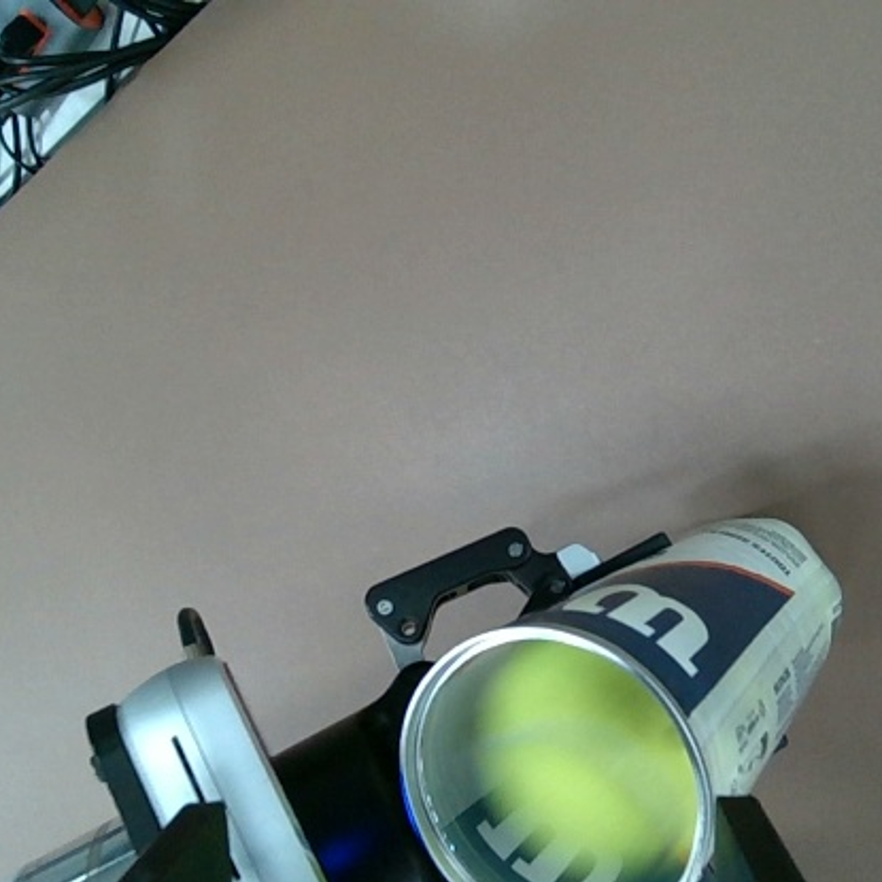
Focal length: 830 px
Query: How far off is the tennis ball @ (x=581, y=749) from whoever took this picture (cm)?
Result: 19 cm
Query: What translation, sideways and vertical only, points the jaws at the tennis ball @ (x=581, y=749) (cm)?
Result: right: 2 cm and up: 0 cm
